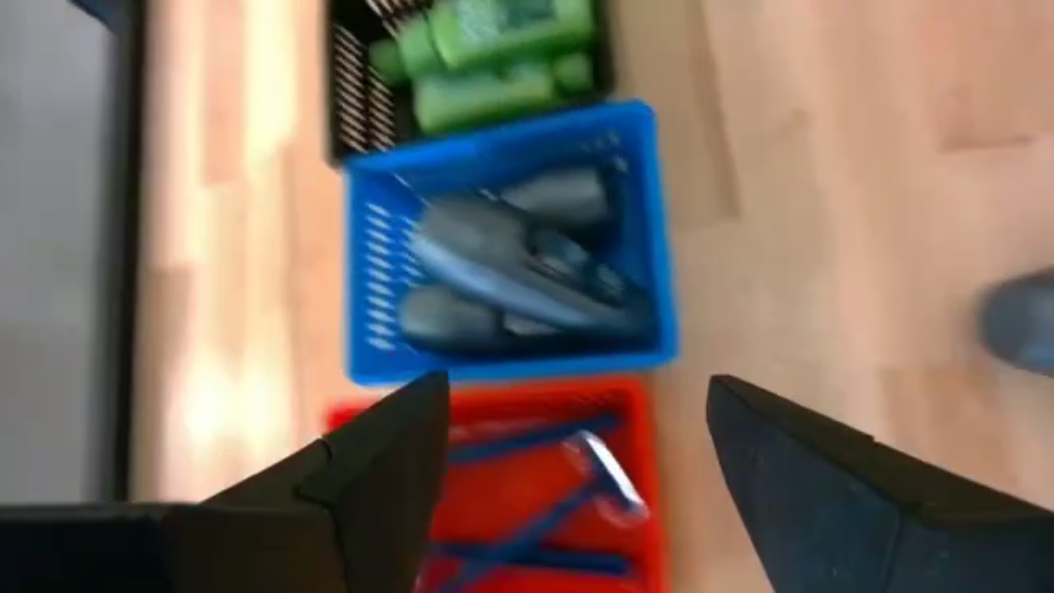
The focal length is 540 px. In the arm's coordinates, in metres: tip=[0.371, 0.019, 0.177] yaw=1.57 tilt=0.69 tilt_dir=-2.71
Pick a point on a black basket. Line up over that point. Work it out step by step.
Black basket: at (371, 107)
Where the gripper would land: (663, 424)
Offset right in the picture ≈ -0.149 m
Offset up in the picture ≈ 0.180 m
Picture right, in the arm's axes = (cos(yaw), sin(yaw)) = (cos(1.57), sin(1.57)) = (0.001, 1.000)
Picture up, in the arm's axes = (-sin(yaw), cos(yaw)) = (-1.000, 0.001)
Move = offset right × picture right + offset up × picture up = -0.149 × (0.001, 1.000) + 0.180 × (-1.000, 0.001) = (-0.180, -0.149) m
New position = tip + move = (0.371, 0.019) + (-0.180, -0.149) = (0.191, -0.130) m
Length of the move = √((-0.180)² + (-0.149)²) = 0.234 m
Already lined up (within 0.02 m)? 0.234 ≥ 0.02, so no
